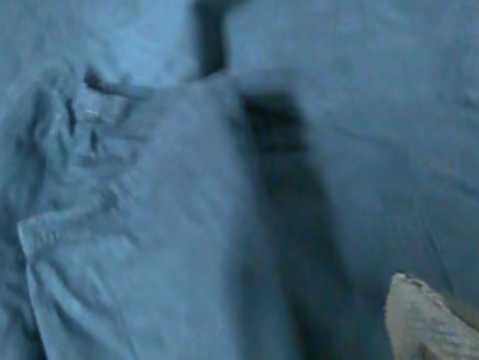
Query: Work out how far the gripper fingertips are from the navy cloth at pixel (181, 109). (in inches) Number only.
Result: 4.8
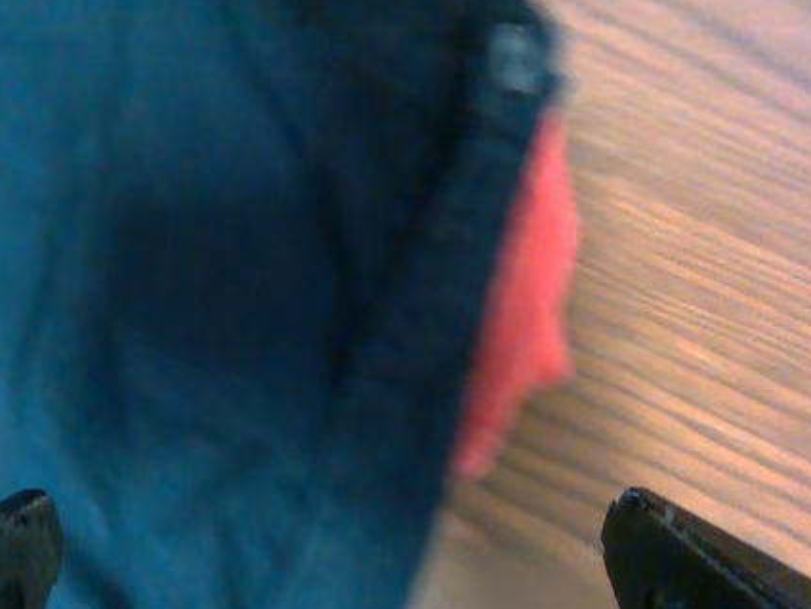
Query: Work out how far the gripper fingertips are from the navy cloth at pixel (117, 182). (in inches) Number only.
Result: 4.4
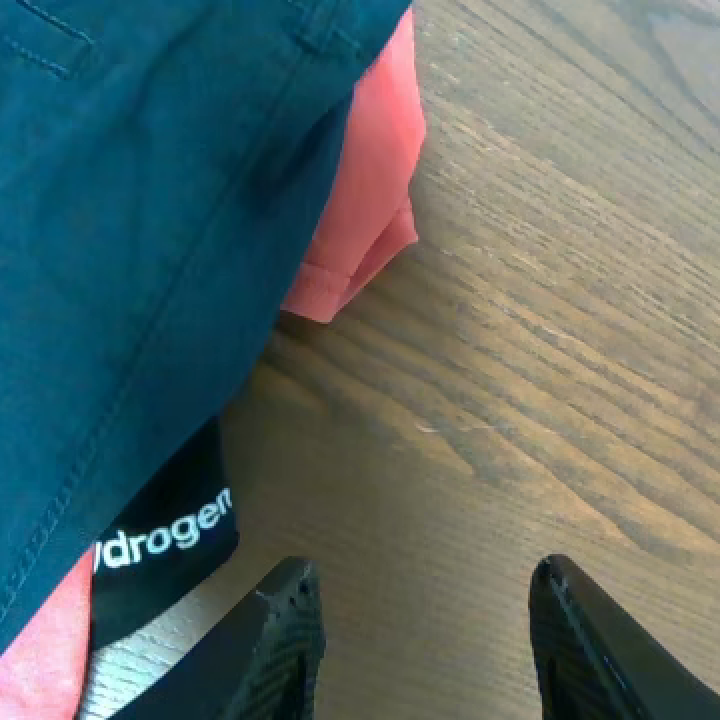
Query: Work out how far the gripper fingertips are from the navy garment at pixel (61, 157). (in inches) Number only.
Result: 6.0
